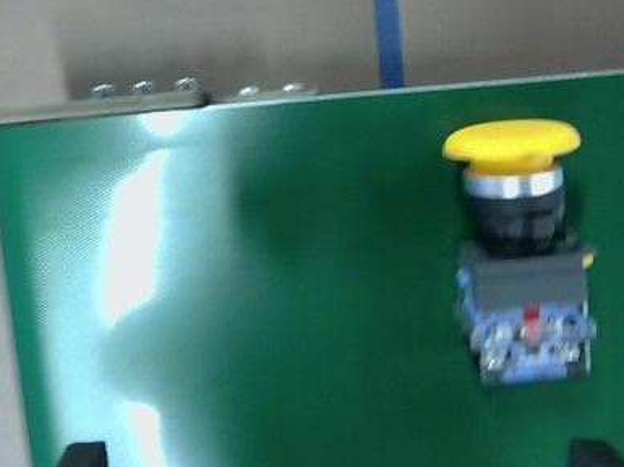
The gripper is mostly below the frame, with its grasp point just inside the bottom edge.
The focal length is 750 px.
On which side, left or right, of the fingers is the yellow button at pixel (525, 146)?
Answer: right
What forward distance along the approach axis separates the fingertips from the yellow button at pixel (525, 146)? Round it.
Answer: roughly 9 centimetres
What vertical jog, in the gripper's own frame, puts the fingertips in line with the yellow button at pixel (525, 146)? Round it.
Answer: 6 centimetres up
